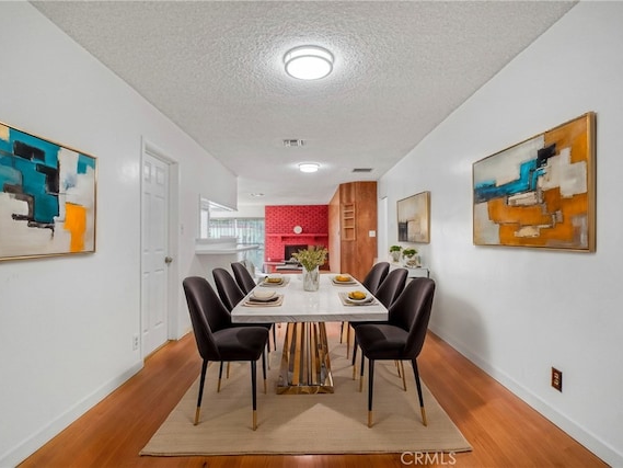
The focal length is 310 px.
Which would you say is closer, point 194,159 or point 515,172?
point 515,172

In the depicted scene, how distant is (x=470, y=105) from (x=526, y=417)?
247 centimetres

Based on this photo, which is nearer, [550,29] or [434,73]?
[550,29]

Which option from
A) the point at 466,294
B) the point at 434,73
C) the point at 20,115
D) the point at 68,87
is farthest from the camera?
the point at 466,294

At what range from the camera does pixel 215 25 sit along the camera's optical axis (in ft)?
5.97

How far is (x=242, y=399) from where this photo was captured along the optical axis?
2212mm

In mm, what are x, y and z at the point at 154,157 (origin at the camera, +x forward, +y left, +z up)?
(3215, 1633, 799)

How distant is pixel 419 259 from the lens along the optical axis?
4.22 metres

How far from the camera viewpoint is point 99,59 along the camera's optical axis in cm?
217

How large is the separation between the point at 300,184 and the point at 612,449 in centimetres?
638

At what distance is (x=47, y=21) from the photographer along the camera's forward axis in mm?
1772

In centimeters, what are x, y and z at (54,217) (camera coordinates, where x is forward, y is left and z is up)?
(181, 152, 10)

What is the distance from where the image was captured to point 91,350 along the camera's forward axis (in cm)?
211

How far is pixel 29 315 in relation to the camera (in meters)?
1.66

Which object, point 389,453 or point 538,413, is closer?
point 389,453

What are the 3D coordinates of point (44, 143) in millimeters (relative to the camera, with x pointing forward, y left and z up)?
(1731, 1505, 512)

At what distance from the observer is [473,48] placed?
2.06 meters

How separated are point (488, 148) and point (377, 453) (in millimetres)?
2342

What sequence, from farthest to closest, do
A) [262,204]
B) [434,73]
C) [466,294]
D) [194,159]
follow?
[262,204]
[194,159]
[466,294]
[434,73]

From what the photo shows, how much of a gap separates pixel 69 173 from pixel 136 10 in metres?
1.04

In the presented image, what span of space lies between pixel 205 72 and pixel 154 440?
246cm

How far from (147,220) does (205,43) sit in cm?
185

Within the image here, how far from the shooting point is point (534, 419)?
6.42 feet
